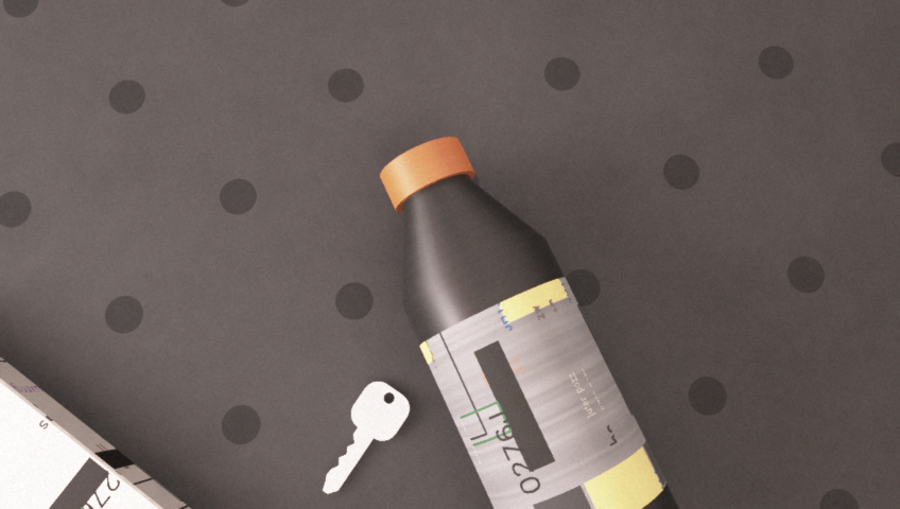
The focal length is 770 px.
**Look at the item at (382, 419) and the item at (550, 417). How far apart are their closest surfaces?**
1.9 centimeters

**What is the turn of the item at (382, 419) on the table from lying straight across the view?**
56 deg

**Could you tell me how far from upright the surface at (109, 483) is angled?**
90 deg

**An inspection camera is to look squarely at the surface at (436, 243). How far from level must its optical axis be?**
56 deg

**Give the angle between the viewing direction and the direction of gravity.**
10 deg

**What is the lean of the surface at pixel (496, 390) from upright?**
65 deg

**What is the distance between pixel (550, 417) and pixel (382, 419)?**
7.3 centimeters

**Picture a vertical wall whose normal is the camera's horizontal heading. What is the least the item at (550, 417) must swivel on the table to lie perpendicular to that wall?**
28 deg

